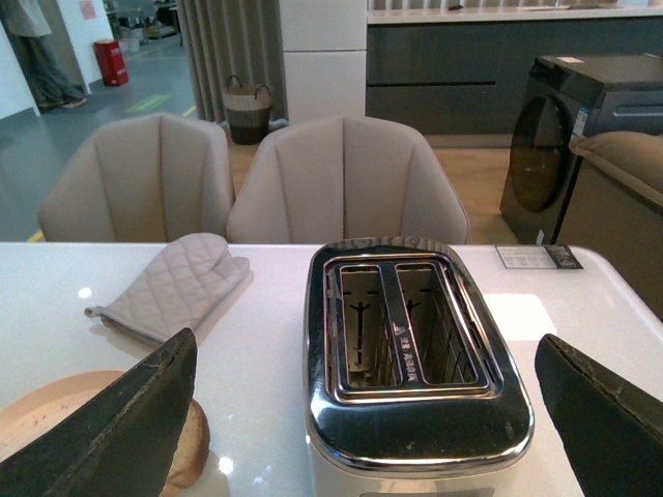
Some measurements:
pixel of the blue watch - Can't see any blue watch.
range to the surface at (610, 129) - 157 centimeters.
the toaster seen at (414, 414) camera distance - 26 centimeters.
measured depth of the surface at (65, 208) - 93 centimeters.
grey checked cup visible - No.
